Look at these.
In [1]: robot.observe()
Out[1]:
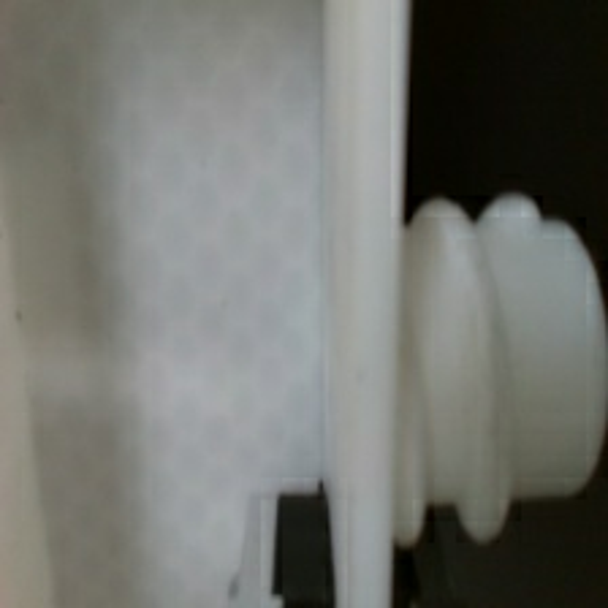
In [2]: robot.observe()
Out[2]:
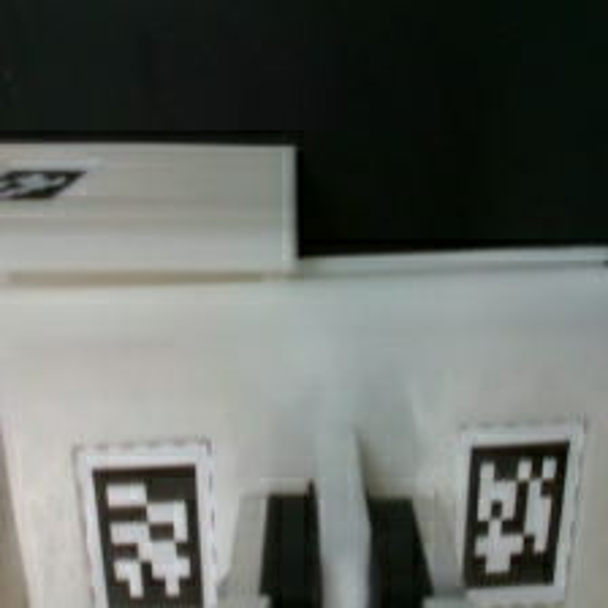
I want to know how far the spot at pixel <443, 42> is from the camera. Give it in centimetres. 12.4 centimetres
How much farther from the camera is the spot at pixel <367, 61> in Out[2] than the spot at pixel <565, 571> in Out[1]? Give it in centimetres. 2.1 centimetres
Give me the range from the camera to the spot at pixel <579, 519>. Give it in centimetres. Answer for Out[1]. 10.1 centimetres
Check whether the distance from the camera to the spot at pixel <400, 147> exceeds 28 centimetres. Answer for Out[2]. No
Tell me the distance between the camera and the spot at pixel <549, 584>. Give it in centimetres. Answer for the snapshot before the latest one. 10.4 centimetres
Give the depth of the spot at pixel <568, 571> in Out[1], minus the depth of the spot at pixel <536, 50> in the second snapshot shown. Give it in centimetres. -2.1 centimetres
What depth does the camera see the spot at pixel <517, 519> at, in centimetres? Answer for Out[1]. 10.0 centimetres
